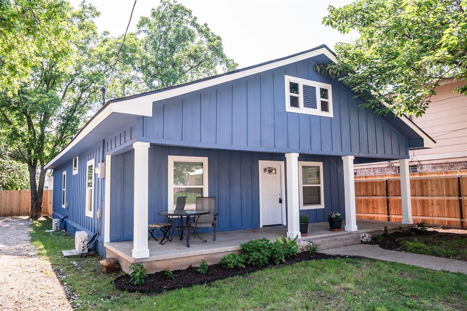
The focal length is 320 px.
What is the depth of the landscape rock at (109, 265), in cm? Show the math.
Edges: (99, 265), (120, 265)
Real size ≈ 37.7 cm
Size in pixels = 120 - 99 = 21 px
Distance = focal length · real size / size in pixels = 320 · 37.7 / 21 = 574.5 cm
